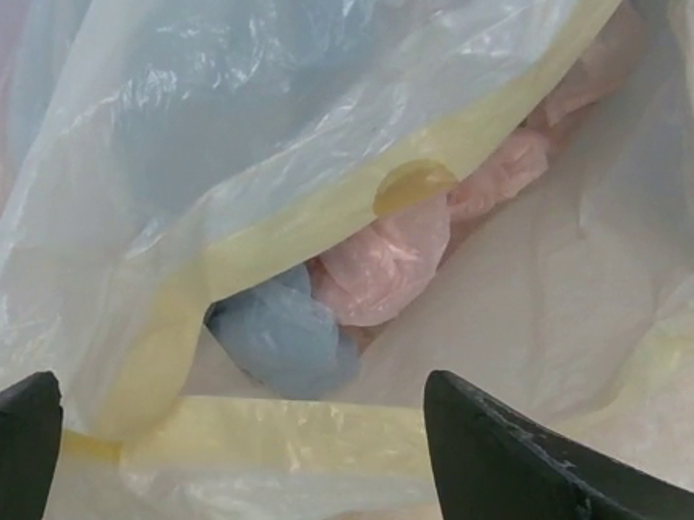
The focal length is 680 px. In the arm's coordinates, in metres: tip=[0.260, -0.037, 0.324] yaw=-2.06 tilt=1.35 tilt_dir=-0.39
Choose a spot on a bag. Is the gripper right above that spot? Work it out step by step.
Bag: at (275, 155)
Going straight down, the gripper lands at: (376, 476)
Error right in the image ≈ -0.014 m
Error up in the image ≈ 0.105 m
Image right, in the arm's axes = (cos(yaw), sin(yaw)) = (cos(-2.06), sin(-2.06)) = (-0.470, -0.883)
Image up, in the arm's axes = (-sin(yaw), cos(yaw)) = (0.883, -0.470)
Move = error right × image right + error up × image up = -0.014 × (-0.470, -0.883) + 0.105 × (0.883, -0.470) = (0.099, -0.037) m
Goal = tip + move = (0.260, -0.037) + (0.099, -0.037) = (0.359, -0.074) m
Distance to move = √(0.099² + (-0.037)²) = 0.106 m
Lined up (within 0.02 m)? 0.106 ≥ 0.02, so no
